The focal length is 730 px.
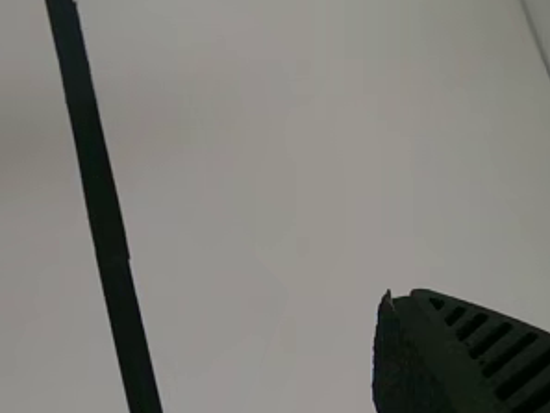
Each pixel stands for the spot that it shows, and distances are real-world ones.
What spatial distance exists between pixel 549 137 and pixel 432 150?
0.08 meters

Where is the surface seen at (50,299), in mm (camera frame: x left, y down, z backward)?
(129, 53, -406)

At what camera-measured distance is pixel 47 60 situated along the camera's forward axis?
0.46 m

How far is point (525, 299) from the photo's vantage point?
465mm

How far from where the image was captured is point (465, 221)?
18.71 inches

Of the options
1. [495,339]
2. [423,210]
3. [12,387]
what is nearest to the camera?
[495,339]

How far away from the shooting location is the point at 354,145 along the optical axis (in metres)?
0.48

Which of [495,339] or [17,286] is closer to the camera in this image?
[495,339]

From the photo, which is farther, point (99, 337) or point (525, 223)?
point (525, 223)

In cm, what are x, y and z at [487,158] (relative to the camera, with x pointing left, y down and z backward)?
(-13.5, -3.0, -49.4)

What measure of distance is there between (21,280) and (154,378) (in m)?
0.10

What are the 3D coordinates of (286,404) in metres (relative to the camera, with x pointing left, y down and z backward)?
(-0.006, 0.113, -0.413)

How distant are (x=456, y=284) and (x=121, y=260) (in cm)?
20.4

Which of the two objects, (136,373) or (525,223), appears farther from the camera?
(525,223)

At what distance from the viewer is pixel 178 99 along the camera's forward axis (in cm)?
46.5

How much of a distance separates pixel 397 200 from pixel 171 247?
0.14 meters

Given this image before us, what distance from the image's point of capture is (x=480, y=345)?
0.10m

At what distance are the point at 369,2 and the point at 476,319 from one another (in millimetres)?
441

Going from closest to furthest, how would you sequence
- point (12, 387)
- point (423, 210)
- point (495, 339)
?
point (495, 339)
point (12, 387)
point (423, 210)

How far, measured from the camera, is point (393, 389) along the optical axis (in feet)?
0.36

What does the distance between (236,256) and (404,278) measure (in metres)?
0.10

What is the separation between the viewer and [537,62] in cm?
52.7

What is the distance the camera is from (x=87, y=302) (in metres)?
0.41
